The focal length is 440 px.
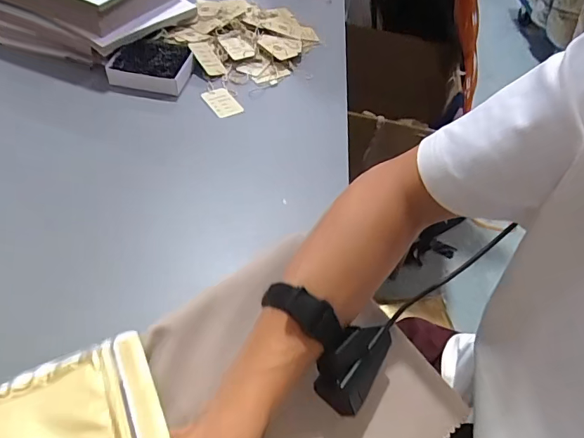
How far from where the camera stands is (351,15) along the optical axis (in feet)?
3.892

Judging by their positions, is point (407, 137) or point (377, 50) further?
point (377, 50)

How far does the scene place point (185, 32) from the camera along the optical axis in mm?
699

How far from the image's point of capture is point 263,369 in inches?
11.75

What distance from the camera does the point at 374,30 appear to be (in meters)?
1.260

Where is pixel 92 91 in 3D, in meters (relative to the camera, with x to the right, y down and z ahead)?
(-0.286, -0.182, 0.612)

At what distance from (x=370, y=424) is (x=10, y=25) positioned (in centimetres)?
74.2

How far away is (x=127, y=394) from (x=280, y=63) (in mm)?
546

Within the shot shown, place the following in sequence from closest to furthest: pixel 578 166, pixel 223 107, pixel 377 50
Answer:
pixel 578 166, pixel 223 107, pixel 377 50

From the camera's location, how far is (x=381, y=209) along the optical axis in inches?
13.16

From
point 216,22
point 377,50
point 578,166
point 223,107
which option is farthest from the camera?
point 377,50

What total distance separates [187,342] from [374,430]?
0.161m

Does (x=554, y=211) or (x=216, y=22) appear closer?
(x=554, y=211)

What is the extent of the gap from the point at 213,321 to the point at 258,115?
37.4 cm

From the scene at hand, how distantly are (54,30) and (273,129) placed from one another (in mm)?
354

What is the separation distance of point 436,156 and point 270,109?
0.387m

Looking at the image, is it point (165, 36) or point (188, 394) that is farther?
point (165, 36)

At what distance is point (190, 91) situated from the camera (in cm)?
63.1

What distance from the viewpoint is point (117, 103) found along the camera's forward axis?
1.953 ft

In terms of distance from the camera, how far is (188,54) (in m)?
0.657

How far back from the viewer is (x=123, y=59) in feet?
2.037

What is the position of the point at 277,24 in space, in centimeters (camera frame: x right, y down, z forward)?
(-2.7, -34.2, 75.8)

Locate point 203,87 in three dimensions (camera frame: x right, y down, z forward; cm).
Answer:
(-13.3, -19.7, 64.4)
